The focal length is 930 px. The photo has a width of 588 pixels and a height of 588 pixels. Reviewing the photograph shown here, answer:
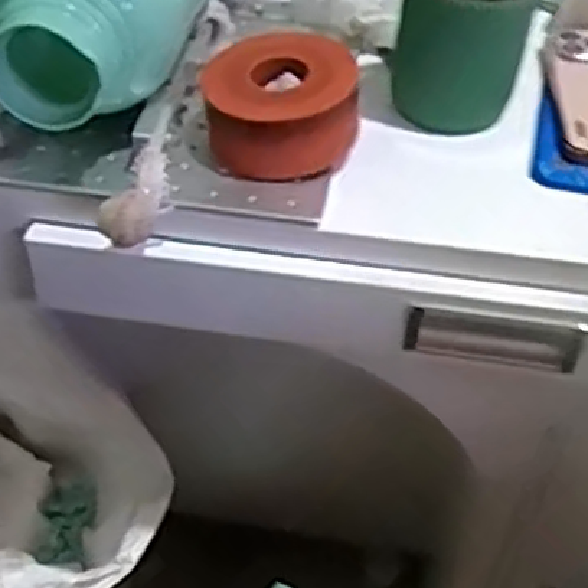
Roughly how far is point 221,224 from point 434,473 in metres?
0.693

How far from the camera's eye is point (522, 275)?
23.06 inches

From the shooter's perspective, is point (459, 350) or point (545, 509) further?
point (545, 509)

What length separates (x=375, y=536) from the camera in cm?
121.1

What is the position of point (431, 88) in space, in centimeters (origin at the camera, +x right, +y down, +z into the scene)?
(9.4, -14.1, 66.0)

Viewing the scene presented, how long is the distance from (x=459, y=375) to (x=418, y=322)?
0.078 m

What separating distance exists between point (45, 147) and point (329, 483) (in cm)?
69.6

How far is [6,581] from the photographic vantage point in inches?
29.79

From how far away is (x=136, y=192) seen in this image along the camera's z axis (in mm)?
553

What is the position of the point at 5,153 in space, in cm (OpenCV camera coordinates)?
(-18.9, -9.2, 60.5)

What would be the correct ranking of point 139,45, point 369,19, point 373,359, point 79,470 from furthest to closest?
point 79,470 → point 369,19 → point 373,359 → point 139,45

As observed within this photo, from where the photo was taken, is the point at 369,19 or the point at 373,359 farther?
the point at 369,19

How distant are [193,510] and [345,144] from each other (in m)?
0.678

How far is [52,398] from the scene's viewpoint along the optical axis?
0.895m

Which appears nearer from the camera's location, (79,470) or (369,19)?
(369,19)

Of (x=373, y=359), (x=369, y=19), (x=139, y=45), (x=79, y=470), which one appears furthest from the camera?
(x=79, y=470)

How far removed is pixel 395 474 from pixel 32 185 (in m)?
0.725

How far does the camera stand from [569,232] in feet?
1.927

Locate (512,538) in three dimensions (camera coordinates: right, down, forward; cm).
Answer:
(18.2, 20.5, 79.0)

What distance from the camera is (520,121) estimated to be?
0.670 meters

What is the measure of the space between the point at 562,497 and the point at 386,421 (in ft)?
1.390

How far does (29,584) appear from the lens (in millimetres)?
759

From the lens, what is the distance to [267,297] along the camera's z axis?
0.616 meters
